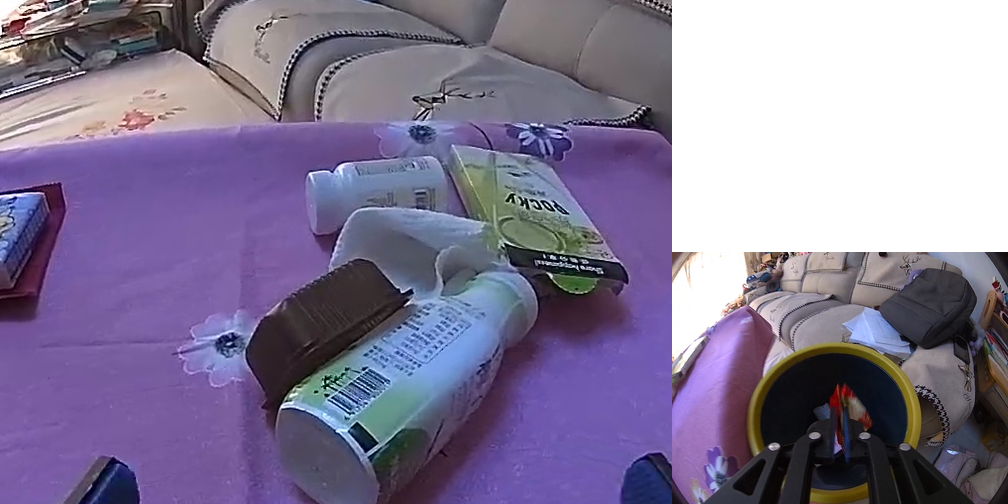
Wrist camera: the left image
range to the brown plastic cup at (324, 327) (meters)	0.237
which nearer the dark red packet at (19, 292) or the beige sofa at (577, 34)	dark red packet
